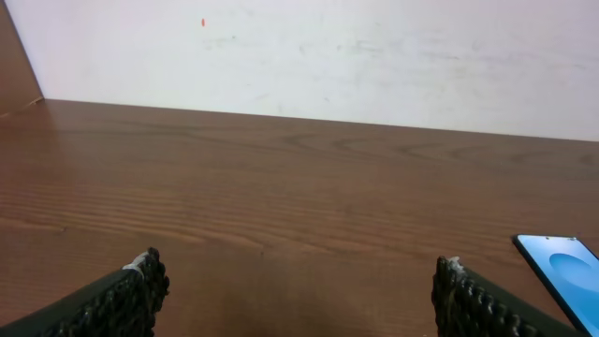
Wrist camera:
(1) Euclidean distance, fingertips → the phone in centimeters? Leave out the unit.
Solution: 36.1
